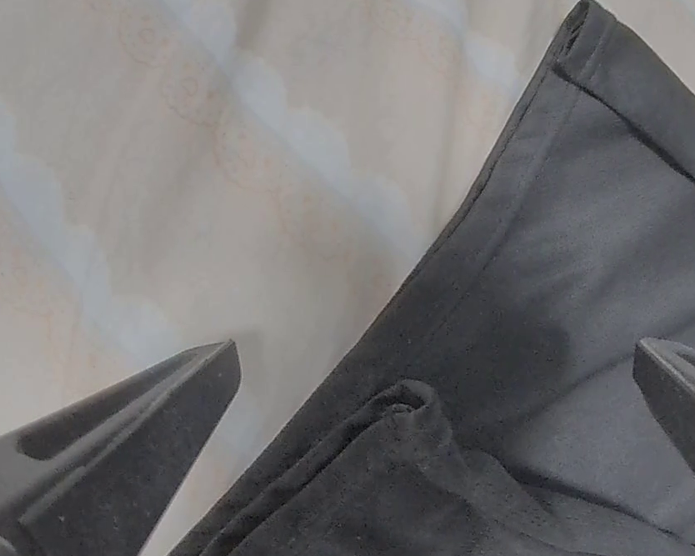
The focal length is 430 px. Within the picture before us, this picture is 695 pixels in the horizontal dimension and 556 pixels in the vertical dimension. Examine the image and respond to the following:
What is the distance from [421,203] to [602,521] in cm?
13.4

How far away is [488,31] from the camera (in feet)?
0.486

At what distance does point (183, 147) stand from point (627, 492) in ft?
0.650

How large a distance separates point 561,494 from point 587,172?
11.8cm

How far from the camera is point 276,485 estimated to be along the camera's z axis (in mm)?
126

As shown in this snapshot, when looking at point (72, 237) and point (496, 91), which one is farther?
point (496, 91)

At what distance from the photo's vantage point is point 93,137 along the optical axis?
12.6 centimetres

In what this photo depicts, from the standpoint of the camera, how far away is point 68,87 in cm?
12.4

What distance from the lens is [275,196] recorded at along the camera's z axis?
0.442ft

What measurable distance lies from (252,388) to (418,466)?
0.172 feet

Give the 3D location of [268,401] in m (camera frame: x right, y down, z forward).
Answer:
(-0.023, 0.037, 0.133)

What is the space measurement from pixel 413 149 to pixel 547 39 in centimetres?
8.5

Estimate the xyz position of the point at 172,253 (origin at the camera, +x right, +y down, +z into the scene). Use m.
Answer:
(-0.052, -0.005, 0.130)

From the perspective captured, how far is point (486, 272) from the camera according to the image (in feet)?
0.455

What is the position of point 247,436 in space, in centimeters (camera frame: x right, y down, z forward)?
(-3.0, 4.7, 13.1)

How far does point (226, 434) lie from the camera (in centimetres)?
13.0

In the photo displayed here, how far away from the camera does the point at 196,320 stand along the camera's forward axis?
0.130m

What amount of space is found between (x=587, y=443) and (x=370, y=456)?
0.078 m

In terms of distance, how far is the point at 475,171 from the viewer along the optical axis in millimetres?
145
